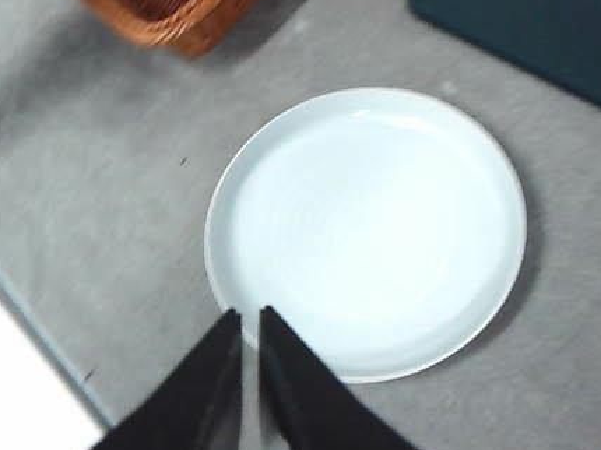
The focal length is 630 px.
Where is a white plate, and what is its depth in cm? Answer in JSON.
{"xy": [368, 213], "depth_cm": 38.6}
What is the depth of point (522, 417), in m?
0.31
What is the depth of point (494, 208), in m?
0.36
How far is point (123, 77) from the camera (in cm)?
51.7
